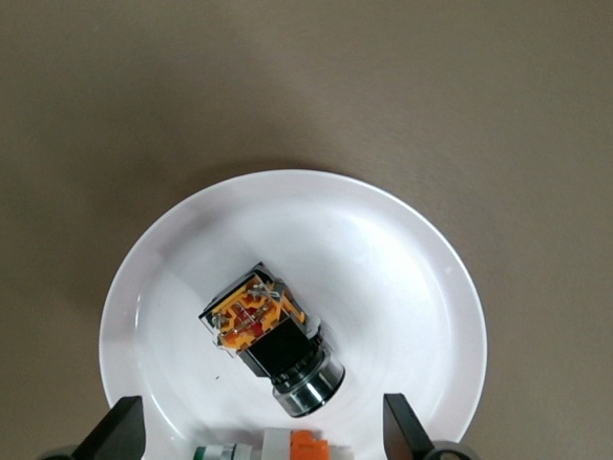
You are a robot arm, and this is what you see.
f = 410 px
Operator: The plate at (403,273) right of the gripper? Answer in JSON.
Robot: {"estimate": true}
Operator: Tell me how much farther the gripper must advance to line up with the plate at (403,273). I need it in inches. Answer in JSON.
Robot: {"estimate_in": 1.5}
